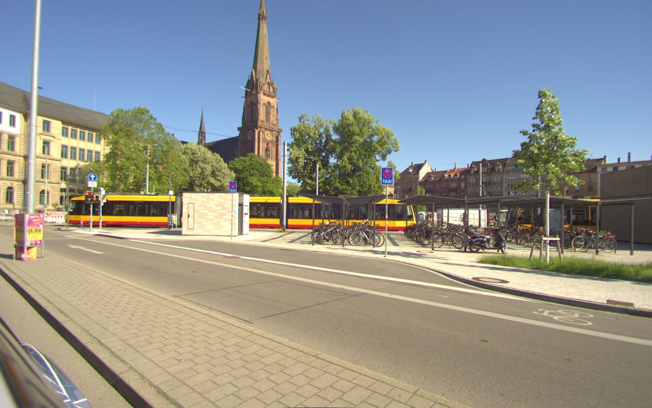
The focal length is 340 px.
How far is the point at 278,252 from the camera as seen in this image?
1371 centimetres

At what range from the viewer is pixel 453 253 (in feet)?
49.6

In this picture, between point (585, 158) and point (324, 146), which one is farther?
point (324, 146)

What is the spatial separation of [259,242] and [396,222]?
17.2 meters

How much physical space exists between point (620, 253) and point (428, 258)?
1018cm

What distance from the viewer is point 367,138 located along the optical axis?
6224 cm

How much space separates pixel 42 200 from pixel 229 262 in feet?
242

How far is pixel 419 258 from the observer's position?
12.4 meters

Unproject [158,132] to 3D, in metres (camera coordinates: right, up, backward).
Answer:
(-31.16, 13.11, -64.98)

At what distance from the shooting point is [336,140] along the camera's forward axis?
6876cm

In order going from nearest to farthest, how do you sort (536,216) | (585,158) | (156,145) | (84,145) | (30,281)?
(30,281), (585,158), (536,216), (156,145), (84,145)

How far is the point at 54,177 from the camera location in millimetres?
66609

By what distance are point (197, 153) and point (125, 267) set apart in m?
67.3

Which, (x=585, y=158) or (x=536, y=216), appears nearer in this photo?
(x=585, y=158)

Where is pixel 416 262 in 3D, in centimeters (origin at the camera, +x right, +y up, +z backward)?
(302, -185, -1074)

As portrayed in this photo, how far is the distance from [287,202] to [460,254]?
20802 mm

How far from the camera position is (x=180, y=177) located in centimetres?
6494

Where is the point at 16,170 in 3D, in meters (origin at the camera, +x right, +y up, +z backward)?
(-55.62, 5.79, -61.79)

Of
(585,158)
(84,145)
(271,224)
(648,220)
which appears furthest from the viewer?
(84,145)

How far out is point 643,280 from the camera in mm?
8492

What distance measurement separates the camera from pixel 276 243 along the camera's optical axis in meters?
18.3

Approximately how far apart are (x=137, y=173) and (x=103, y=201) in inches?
1227

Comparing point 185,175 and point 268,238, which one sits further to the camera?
point 185,175
